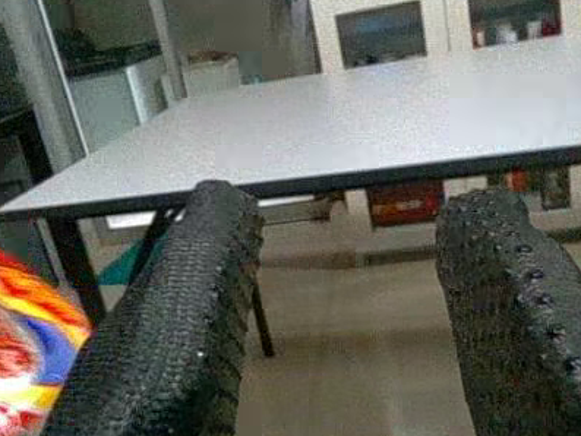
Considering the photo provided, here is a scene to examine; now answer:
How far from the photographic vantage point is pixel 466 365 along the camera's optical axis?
0.303ft

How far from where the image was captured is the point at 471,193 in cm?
9.6

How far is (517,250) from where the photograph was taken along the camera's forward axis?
7.7 cm

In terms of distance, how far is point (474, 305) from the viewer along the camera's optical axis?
0.283 ft

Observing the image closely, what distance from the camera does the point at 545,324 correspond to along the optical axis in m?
0.066

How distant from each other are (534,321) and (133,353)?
44 mm

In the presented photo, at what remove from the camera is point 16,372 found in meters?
0.205

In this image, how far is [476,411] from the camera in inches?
3.43

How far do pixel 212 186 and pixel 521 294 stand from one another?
0.174 ft

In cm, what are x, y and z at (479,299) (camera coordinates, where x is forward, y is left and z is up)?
(8.4, -2.7, -1.1)

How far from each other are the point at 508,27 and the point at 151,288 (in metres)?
1.528

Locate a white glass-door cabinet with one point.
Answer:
(448, 15)

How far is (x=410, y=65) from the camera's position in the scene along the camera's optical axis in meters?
1.074

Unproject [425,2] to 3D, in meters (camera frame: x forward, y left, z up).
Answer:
(1.384, -0.326, 0.524)
